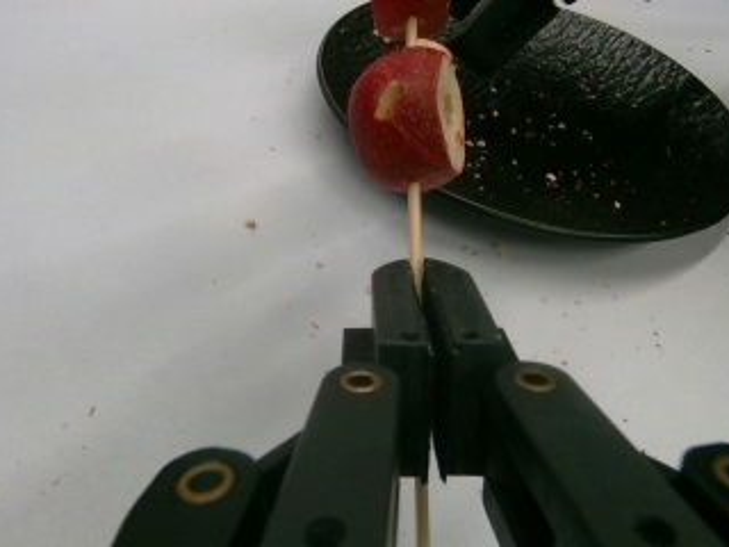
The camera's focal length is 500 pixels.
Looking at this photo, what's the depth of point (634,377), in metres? 0.167 m
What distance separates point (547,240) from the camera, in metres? 0.204 m
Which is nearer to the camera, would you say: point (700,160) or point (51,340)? Point (51,340)
